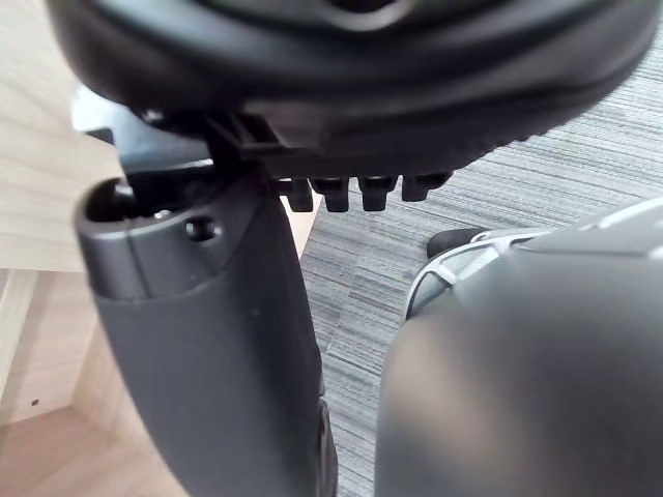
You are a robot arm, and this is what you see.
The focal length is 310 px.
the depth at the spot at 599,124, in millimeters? Roughly 532 millimeters from the viewpoint.
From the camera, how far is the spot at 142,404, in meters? Close to 0.063 meters.
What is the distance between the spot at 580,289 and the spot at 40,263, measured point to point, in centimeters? Close to 27.0 centimeters.
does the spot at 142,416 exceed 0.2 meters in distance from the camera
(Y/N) N
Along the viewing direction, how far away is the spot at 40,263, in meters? 0.184 meters or so.
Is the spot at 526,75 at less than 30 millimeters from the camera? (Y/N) N
